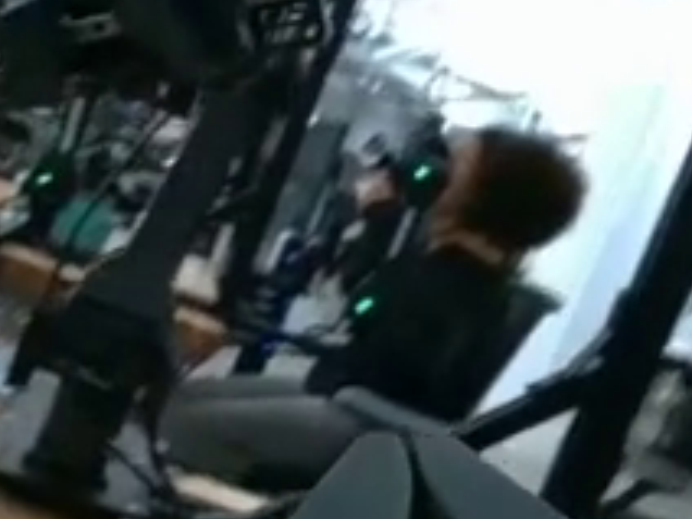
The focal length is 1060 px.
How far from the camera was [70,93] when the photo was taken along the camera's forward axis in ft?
1.666

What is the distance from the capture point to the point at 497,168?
195.9cm

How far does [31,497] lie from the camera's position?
0.723 m

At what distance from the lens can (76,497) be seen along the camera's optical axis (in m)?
0.717

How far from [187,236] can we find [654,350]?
35.0 cm

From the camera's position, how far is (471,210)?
6.472 ft

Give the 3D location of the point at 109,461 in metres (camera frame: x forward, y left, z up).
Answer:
(0.757, 0.172, -0.147)

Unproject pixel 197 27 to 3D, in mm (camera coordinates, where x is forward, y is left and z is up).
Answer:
(500, 70, 109)

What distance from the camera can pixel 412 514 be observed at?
8.5 centimetres

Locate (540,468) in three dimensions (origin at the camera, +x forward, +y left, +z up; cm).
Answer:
(83.1, -15.2, -16.5)

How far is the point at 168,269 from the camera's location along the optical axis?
2.417 ft

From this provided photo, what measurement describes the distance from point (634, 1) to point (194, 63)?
470.9 centimetres

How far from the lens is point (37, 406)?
0.791 metres

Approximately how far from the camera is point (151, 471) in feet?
2.504
